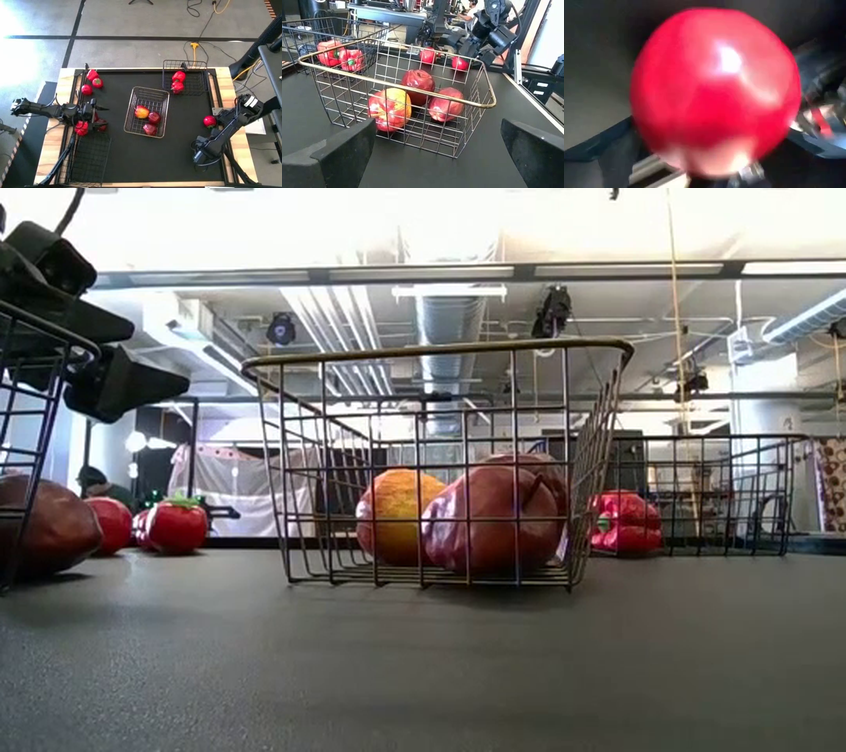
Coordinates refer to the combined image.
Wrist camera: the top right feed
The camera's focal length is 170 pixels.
gripper line to the tomato at <715, 89>, vertical (wrist cam) ... up: 0.03 meters
the tomato at <715, 89> depth from viewpoint ... 0.06 meters
